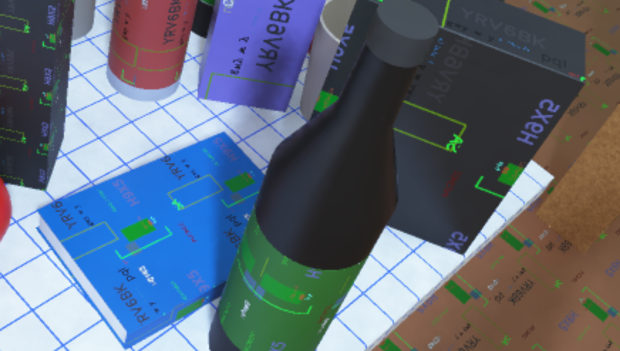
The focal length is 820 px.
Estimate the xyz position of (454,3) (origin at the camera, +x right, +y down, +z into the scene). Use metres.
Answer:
(0.102, -0.122, 0.585)

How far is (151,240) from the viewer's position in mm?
599

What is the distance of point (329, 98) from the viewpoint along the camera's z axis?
62.6 centimetres

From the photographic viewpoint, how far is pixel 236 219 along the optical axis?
636mm

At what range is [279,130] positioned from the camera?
749mm

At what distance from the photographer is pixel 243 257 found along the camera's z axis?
49.8 centimetres

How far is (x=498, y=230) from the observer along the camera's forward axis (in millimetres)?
762

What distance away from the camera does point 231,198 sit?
0.648m

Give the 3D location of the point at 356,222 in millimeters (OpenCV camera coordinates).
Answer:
(25, 25, 437)

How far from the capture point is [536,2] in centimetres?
279.5

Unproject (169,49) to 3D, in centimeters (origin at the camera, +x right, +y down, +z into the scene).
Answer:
(-11.9, -10.7, 68.8)

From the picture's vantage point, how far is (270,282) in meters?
0.482
